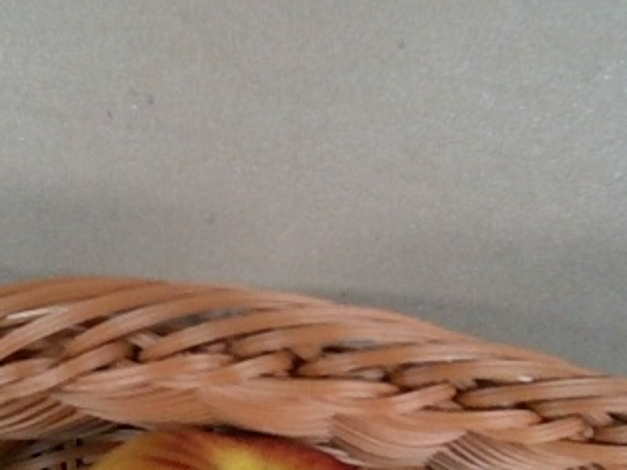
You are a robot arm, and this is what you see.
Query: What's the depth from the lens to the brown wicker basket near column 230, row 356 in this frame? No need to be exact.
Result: around 13 cm
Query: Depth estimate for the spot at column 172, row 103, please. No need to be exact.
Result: around 18 cm
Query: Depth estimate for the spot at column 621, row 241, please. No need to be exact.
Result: around 19 cm
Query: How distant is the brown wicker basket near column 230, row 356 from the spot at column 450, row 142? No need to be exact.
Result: around 8 cm
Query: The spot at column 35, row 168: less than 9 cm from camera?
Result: no
